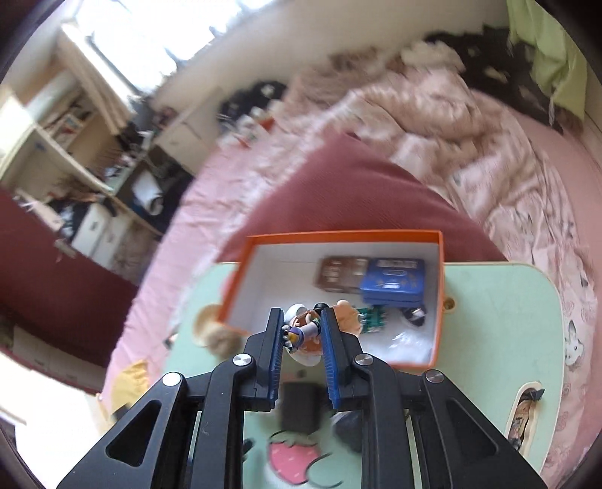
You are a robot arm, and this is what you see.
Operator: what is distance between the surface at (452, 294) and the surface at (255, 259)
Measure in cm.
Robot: 26.0 centimeters
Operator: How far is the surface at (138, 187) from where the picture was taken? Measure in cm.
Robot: 152.1 centimeters
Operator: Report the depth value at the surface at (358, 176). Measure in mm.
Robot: 323 millimeters
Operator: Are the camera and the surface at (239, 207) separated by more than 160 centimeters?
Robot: No
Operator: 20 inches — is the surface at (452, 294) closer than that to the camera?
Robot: Yes
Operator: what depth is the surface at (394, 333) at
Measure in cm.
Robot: 21.8 centimeters
